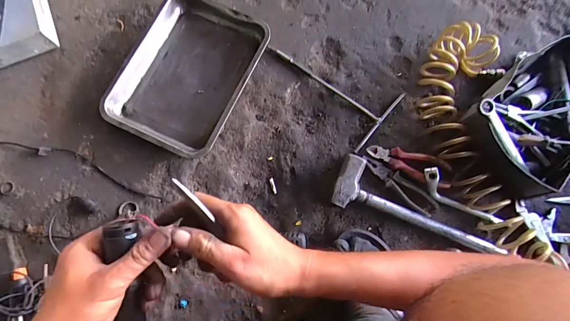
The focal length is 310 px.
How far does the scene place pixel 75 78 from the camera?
0.72 metres

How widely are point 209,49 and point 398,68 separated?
1.425 ft

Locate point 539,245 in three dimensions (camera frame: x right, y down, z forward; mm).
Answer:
(468, 157, 571)

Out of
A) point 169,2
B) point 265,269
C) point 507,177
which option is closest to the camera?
point 265,269

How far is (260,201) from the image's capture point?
0.67 meters

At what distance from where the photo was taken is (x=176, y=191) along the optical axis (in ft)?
2.17

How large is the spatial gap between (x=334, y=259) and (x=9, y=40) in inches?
33.53

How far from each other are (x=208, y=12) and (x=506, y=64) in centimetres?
68.1

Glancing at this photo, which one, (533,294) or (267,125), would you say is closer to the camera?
(533,294)

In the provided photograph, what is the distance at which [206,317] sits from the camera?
2.004 feet

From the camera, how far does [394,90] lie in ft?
2.27

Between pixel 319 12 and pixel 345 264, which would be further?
pixel 319 12

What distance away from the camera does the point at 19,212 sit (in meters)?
0.65

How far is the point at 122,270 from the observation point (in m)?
0.27

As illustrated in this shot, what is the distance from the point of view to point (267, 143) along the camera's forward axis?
2.271ft

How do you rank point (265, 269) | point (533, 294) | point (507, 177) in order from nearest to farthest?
point (533, 294) < point (265, 269) < point (507, 177)

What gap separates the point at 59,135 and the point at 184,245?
0.59 m

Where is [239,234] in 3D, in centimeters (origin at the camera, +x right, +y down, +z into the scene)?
(-4.3, 7.0, 29.4)

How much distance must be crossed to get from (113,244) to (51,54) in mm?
681

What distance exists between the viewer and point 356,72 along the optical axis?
70.7 cm

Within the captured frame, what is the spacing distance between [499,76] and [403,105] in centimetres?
20.5

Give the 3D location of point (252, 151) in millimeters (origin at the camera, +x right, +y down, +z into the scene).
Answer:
(-72, -20, 690)

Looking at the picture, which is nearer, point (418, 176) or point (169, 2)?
point (418, 176)
